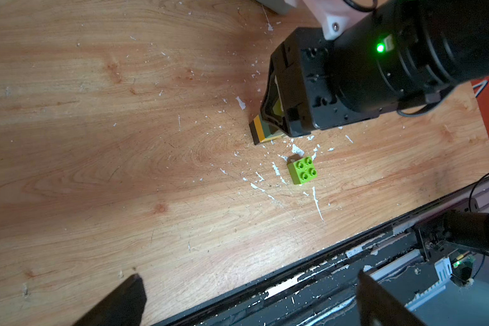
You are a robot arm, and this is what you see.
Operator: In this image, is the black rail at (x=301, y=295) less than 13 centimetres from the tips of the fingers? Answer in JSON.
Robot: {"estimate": false}
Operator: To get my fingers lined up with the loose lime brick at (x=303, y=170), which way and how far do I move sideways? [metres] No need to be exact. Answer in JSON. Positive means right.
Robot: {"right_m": 0.08}
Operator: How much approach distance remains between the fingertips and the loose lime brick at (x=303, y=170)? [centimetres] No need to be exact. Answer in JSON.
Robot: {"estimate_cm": 21}
